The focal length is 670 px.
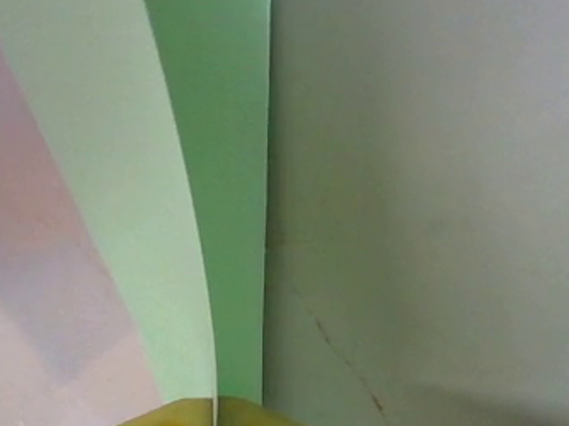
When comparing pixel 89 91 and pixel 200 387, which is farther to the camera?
pixel 200 387

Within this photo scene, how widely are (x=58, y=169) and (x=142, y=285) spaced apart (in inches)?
1.32

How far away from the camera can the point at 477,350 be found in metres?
0.10

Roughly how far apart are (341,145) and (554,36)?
0.03 meters

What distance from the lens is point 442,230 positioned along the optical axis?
0.09 meters

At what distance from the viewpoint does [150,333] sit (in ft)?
0.54

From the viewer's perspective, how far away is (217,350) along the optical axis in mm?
123

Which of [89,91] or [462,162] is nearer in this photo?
[462,162]

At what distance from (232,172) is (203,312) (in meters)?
0.05

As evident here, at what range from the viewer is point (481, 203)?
0.272ft

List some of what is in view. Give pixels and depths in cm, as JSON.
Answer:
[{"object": "paper", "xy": [176, 125], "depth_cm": 10.8}]

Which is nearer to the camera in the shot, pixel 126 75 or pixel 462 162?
pixel 462 162

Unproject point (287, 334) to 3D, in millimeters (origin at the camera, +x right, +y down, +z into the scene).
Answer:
(0, 23, 127)

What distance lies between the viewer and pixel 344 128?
0.295ft

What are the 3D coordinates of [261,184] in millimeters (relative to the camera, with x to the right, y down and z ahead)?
(-4, -4, 103)

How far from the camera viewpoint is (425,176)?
0.09 metres

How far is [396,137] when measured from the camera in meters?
0.09

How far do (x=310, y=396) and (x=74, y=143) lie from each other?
71mm
